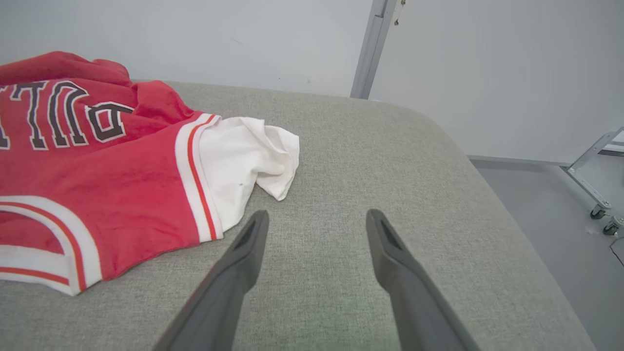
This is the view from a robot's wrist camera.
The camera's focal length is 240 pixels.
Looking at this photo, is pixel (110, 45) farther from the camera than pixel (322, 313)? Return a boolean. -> true
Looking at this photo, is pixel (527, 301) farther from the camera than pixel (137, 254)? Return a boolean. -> true
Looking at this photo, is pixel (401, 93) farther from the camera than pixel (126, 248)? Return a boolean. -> true
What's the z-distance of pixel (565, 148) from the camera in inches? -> 37.2
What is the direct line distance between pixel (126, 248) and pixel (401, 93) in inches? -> 26.8
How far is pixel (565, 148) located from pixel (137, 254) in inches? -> 55.3
